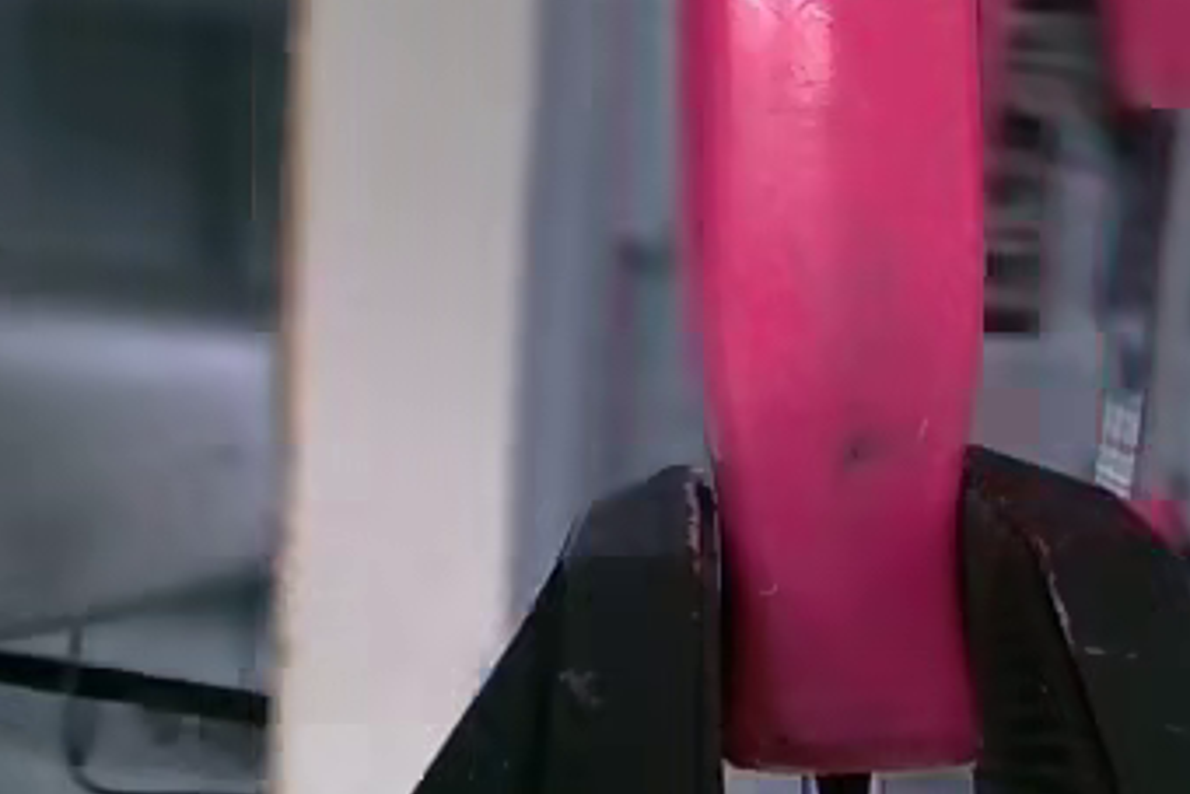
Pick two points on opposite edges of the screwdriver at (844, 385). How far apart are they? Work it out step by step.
Actual span ≈ 1.7 cm
Edge pixels: (705, 390), (974, 382)
Apparent span = sqrt((974 - 705)^2 + (390 - 382)^2) = 269 px
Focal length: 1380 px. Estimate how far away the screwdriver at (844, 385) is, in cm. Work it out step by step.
Distance = focal length * actual span / apparent span = 1380 * 1.7 / 269 = 8.7 cm
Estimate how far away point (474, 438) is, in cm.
18.3
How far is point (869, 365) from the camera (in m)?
0.086
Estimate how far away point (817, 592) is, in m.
0.086
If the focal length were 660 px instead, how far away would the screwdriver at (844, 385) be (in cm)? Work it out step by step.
Distance = focal length * actual span / apparent span = 660 * 1.7 / 269 = 4.2 cm
